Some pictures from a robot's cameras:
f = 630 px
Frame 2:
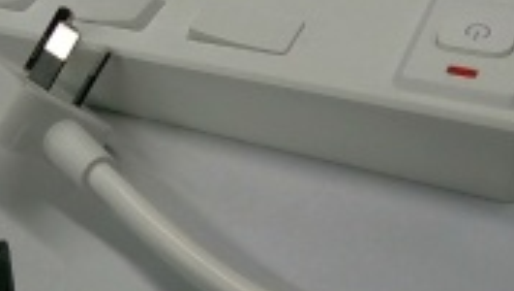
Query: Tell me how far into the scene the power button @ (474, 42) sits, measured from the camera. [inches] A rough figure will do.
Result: approx. 6 in
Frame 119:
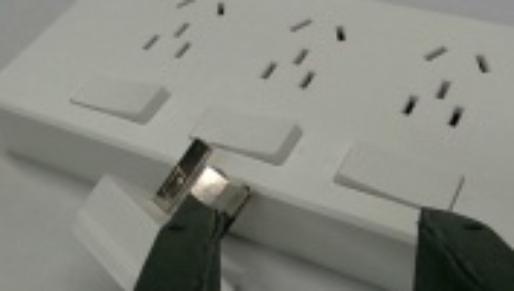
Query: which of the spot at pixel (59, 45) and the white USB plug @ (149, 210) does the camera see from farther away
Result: the spot at pixel (59, 45)
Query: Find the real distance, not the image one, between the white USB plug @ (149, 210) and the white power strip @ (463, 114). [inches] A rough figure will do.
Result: approx. 3 in
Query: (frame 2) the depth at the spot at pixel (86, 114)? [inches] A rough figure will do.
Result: approx. 7 in
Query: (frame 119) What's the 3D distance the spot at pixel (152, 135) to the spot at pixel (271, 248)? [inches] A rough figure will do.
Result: approx. 2 in
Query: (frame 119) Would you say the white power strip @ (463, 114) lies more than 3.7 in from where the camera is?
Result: yes
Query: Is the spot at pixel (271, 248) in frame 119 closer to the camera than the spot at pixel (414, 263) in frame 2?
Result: no
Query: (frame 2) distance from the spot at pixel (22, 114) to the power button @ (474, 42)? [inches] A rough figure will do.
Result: approx. 4 in
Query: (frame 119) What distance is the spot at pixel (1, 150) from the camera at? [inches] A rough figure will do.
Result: approx. 9 in
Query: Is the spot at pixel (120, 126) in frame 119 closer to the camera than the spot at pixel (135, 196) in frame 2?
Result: no
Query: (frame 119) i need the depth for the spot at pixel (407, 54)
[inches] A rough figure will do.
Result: approx. 8 in
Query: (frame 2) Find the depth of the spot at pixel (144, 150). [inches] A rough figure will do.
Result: approx. 7 in
